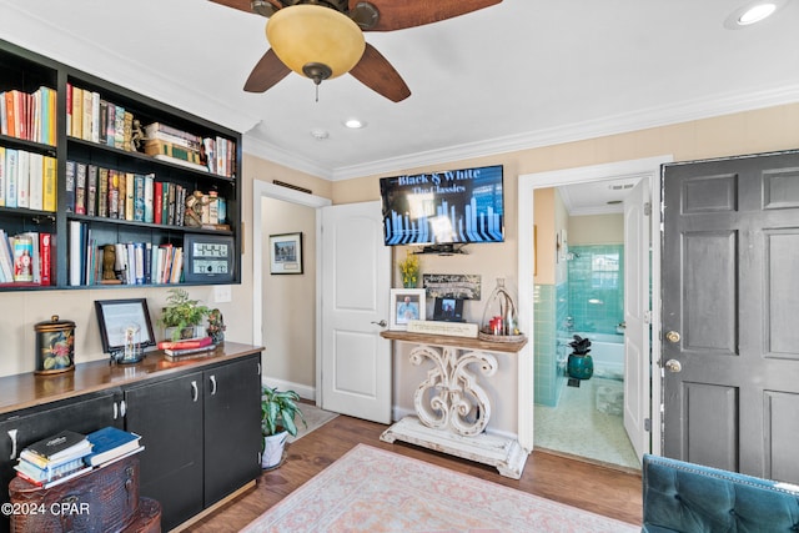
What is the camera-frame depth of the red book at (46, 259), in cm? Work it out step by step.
Edges: (46, 233), (45, 286)
Physical size across the line of sight ≈ 24.6 cm
Apparent size = √((46 − 45)² + (286 − 233)²) = 53 px
Focal length ≈ 360 px
Distance from the camera = focal length × physical size ÷ apparent size = 360 × 24.6 ÷ 53 = 167.1 cm
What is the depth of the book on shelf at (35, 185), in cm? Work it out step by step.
Edges: (36, 154), (35, 209)
Physical size across the line of sight ≈ 24.9 cm
Apparent size = √((36 − 35)² + (209 − 154)²) = 55 px
Distance from the camera = focal length × physical size ÷ apparent size = 360 × 24.9 ÷ 55 = 163.0 cm
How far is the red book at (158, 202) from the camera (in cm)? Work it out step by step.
Edges: (159, 181), (157, 224)
Physical size across the line of sight ≈ 24.5 cm
Apparent size = √((159 − 157)² + (224 − 181)²) = 43 px
Distance from the camera = focal length × physical size ÷ apparent size = 360 × 24.5 ÷ 43 = 205.1 cm
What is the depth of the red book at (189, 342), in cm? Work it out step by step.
Edges: (157, 347), (212, 340)
Physical size across the line of sight ≈ 31.9 cm
Apparent size = √((212 − 157)² + (347 − 340)²) = 55 px
Distance from the camera = focal length × physical size ÷ apparent size = 360 × 31.9 ÷ 55 = 208.8 cm
